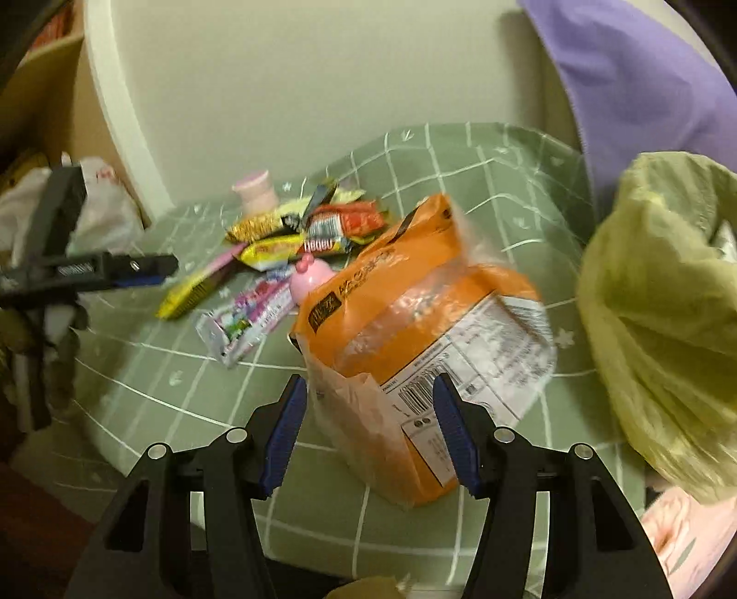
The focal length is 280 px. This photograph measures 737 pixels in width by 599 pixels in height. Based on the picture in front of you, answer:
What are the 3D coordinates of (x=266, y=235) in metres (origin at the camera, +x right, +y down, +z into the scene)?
(-0.100, -0.074, 0.263)

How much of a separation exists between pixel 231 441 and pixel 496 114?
0.39m

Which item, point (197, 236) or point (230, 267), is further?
point (197, 236)

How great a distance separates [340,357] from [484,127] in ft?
0.97

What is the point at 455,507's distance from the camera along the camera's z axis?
0.353 feet

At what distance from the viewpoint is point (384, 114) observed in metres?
0.29

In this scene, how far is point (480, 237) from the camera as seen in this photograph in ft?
0.50

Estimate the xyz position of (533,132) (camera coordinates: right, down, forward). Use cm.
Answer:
(18.4, -19.9, 23.3)

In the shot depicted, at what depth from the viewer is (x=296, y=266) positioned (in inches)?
7.62

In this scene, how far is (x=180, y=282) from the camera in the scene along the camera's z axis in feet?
0.95

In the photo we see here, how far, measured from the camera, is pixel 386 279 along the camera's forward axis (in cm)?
15.1

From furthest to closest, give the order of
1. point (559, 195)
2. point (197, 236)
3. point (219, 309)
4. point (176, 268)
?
point (197, 236) → point (559, 195) → point (219, 309) → point (176, 268)

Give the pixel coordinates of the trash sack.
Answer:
[654,322]

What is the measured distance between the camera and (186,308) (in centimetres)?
23.7

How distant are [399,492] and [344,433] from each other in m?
0.04

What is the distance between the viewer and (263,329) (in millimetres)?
204

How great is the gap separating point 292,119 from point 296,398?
1.175 feet
